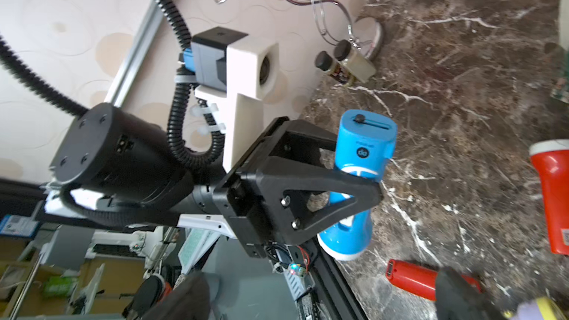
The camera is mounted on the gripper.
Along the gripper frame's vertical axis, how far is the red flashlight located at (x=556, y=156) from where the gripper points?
down by 0.055 m
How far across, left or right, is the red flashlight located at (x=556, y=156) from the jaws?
right by 0.265 m
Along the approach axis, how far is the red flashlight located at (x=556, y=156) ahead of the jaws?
~0.188 m
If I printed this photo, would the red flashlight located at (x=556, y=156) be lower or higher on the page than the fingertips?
higher
